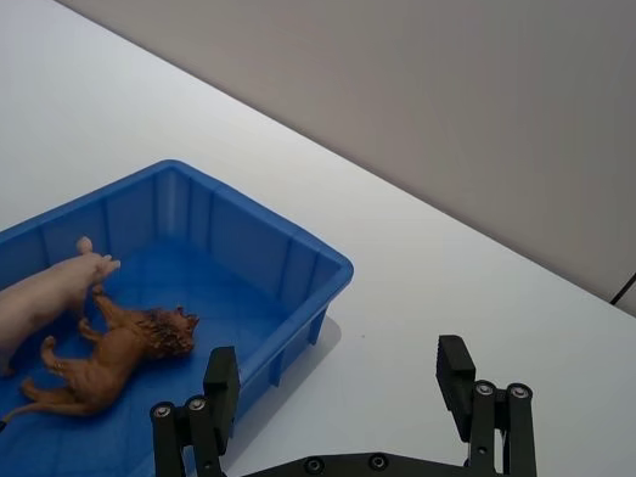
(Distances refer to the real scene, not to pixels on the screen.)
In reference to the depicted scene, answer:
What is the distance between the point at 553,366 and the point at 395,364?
0.141 m

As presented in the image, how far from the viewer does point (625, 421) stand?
36.6 centimetres

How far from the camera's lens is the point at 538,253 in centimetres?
50.6

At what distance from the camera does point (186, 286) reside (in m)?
0.372

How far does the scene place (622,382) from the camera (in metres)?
0.396

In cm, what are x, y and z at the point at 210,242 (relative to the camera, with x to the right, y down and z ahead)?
(-8.7, 0.3, 39.0)

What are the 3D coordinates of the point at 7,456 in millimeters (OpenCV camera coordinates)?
(-167, 118, 258)

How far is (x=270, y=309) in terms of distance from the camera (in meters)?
0.374

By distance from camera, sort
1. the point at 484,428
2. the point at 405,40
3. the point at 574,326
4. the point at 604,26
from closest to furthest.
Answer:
the point at 484,428
the point at 604,26
the point at 574,326
the point at 405,40

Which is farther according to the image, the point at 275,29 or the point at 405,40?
the point at 275,29

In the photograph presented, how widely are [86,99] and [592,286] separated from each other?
60.6 centimetres

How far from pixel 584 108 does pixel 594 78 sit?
27 millimetres

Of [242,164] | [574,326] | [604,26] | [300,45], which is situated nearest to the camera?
[604,26]

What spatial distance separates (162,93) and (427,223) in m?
0.379

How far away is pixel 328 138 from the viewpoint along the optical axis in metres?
0.603

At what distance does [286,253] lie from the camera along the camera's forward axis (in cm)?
35.1

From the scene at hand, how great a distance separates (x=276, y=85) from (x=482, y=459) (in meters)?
0.563

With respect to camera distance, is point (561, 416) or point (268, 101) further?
point (268, 101)

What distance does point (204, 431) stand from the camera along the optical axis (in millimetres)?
139

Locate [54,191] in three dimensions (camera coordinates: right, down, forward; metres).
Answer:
(-0.241, -0.043, 0.437)

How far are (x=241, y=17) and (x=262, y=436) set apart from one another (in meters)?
0.511

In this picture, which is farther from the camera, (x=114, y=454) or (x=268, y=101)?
(x=268, y=101)

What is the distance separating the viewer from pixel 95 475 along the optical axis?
0.261 meters
